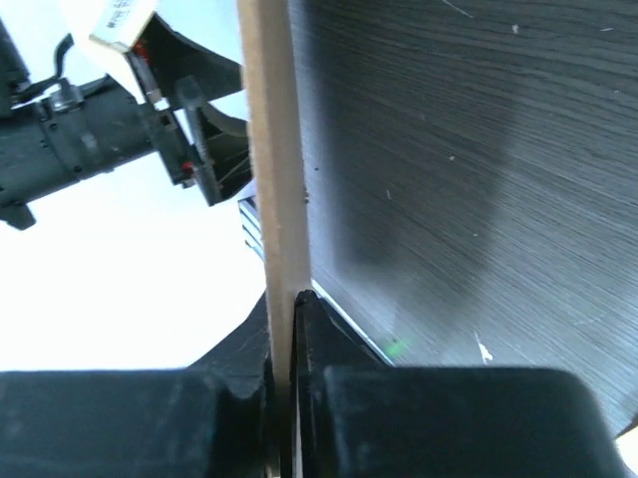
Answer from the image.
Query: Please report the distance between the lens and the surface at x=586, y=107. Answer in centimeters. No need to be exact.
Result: 17
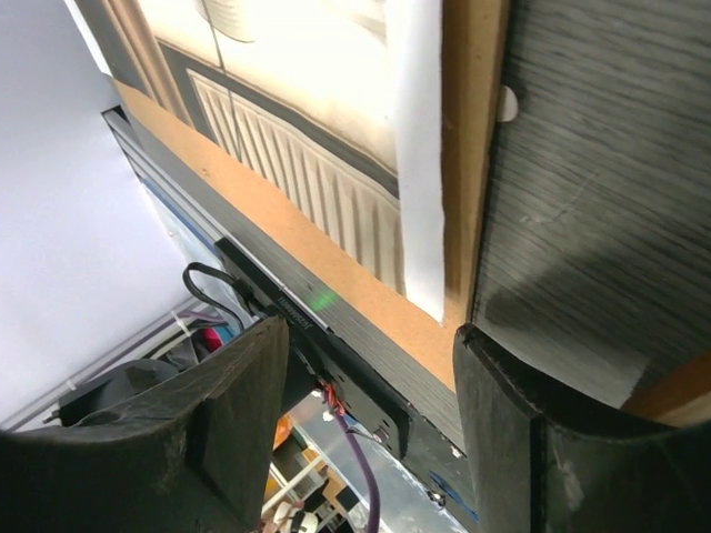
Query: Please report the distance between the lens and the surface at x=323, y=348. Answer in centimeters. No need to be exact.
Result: 30
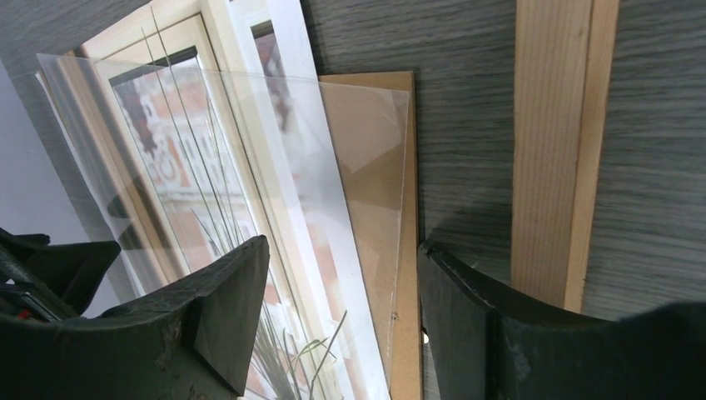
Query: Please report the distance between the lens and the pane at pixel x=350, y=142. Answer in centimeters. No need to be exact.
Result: 15
